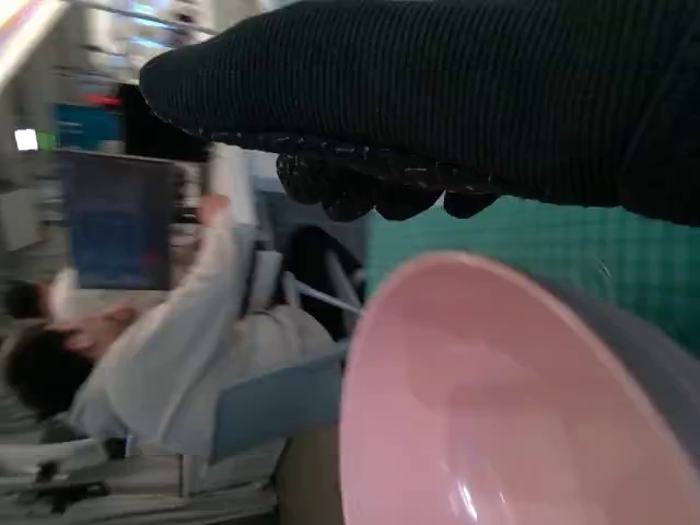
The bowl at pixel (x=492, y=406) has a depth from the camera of 6.8 inches.
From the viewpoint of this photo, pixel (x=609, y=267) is 11.2 inches away.
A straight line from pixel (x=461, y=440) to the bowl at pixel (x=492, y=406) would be 0.9 inches long.
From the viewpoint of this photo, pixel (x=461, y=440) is 7.2 inches away.
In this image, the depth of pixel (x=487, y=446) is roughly 7.0 inches.
